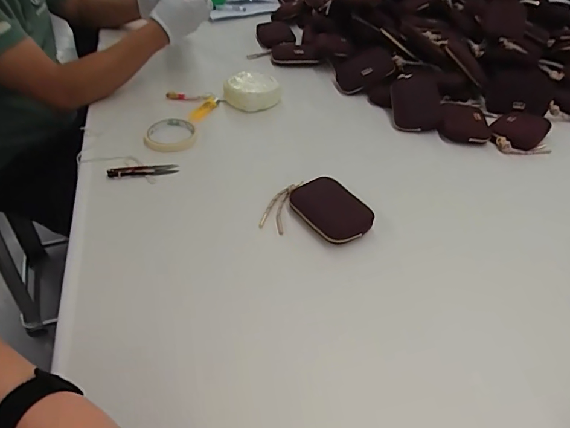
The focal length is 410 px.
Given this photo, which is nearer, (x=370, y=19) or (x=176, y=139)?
(x=176, y=139)

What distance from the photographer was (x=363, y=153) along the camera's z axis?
79.8 centimetres

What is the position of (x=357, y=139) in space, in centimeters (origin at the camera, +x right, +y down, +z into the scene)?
(14.4, -14.8, 82.2)

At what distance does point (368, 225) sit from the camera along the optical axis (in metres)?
0.57

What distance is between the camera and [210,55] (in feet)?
3.25

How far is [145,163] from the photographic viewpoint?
664 millimetres

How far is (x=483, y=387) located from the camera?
453mm

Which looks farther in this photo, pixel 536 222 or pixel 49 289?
pixel 49 289

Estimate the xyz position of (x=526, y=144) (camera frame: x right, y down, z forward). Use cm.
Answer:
(43.9, -12.7, 74.9)

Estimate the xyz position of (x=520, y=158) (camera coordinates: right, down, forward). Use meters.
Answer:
(0.415, -0.099, 0.728)

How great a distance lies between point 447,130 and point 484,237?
0.890 ft

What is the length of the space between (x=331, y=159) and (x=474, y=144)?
26.0 centimetres

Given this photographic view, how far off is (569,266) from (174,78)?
0.77 m

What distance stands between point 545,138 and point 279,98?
0.51 meters

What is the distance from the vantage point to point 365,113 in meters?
0.84

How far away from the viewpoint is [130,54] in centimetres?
83.3

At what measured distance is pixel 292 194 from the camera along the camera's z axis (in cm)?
60.3

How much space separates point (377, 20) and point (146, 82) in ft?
1.95

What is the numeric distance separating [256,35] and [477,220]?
73.3cm

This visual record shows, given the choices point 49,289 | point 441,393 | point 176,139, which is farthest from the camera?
point 49,289

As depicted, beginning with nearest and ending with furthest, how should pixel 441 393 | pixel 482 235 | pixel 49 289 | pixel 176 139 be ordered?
pixel 441 393, pixel 482 235, pixel 176 139, pixel 49 289

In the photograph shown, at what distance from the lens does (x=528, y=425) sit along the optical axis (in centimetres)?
41.8

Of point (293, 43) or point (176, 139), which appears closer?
point (176, 139)
